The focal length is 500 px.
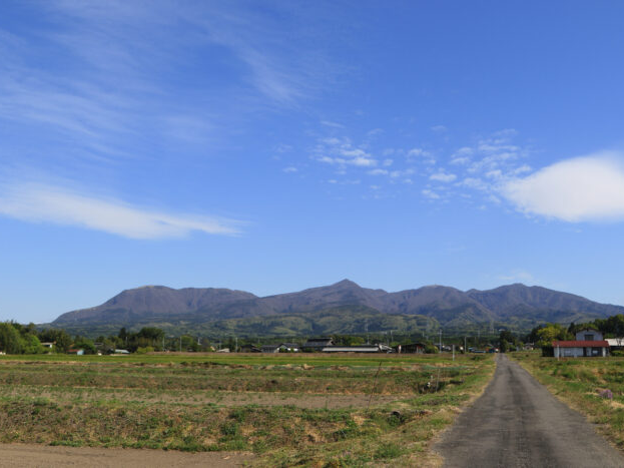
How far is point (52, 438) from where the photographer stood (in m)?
32.6

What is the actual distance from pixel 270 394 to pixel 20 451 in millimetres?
27885

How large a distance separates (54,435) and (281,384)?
32126 millimetres

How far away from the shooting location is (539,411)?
103 ft

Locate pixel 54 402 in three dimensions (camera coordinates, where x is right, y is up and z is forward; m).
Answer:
(-19.78, -12.97, 38.96)

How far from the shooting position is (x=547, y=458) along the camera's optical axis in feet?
60.3

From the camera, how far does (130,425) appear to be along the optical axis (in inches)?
1285

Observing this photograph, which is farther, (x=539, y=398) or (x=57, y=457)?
(x=539, y=398)

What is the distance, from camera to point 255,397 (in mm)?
51153

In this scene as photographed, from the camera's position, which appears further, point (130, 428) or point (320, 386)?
point (320, 386)

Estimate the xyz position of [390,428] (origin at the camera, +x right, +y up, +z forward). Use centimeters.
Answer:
(452, -1126, 2896)

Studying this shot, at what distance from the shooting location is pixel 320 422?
31048mm

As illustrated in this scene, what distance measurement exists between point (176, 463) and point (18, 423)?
1596 cm

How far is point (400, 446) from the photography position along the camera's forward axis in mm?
20621

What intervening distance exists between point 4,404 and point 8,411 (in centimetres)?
169

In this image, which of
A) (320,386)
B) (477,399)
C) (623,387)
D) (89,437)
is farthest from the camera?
(320,386)

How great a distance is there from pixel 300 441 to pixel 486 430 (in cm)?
1040

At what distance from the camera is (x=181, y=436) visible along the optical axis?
30708 mm

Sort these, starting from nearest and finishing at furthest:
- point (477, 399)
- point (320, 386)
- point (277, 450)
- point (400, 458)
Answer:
point (400, 458) < point (277, 450) < point (477, 399) < point (320, 386)

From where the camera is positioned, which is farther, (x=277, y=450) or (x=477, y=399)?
(x=477, y=399)

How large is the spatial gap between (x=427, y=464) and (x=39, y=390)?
5046 centimetres

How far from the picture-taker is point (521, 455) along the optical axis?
18922 millimetres

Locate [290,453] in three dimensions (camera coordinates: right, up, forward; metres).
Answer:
(-1.00, -10.46, 23.93)
